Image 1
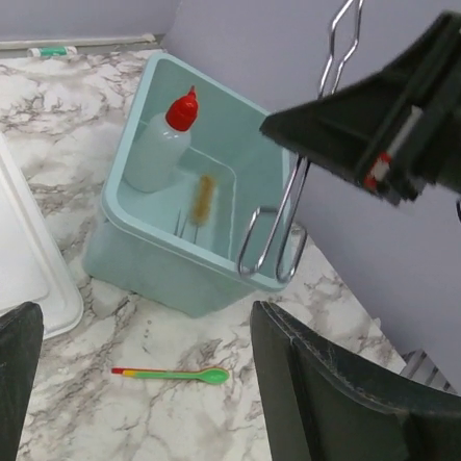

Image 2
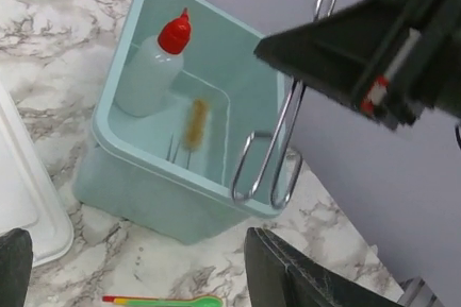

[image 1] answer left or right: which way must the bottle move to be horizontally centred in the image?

right

